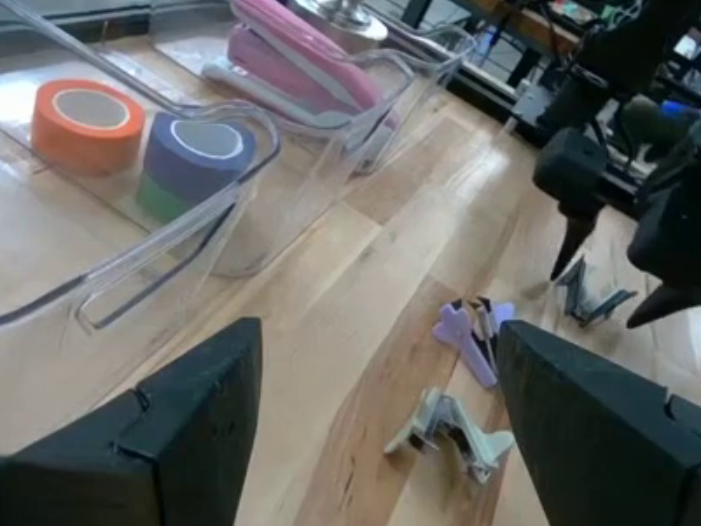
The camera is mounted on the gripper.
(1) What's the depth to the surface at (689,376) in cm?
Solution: Roughly 44.0 centimeters
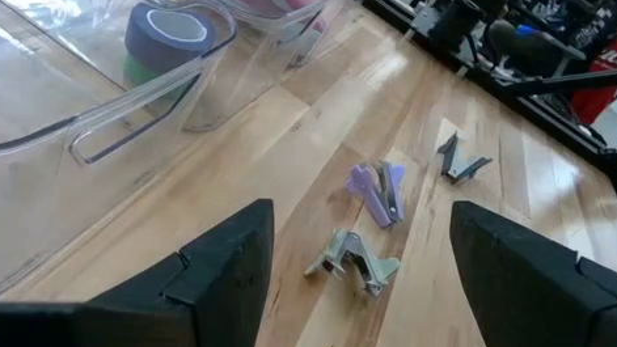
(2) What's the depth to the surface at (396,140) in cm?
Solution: Roughly 44.2 centimeters
